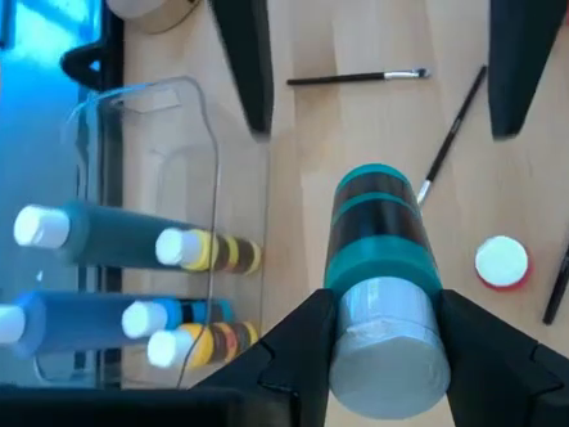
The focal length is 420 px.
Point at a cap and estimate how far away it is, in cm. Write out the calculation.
Position in the image: (41, 223)
Opposite edges: (40, 246), (43, 207)
Apparent span = √((43 - 40)² + (246 - 207)²) = 39 px
True span ≈ 2.7 cm
Distance = focal length · true span / apparent span = 420 · 2.7 / 39 = 29.1 cm
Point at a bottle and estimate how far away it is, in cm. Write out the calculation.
Position in the image: (99, 236)
Opposite edges: (95, 263), (106, 207)
Apparent span = √((106 - 95)² + (263 - 207)²) = 57 px
True span ≈ 4.5 cm
Distance = focal length · true span / apparent span = 420 · 4.5 / 57 = 33.2 cm
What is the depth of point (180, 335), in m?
0.314
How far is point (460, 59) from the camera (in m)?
0.352
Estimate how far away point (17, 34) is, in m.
2.175
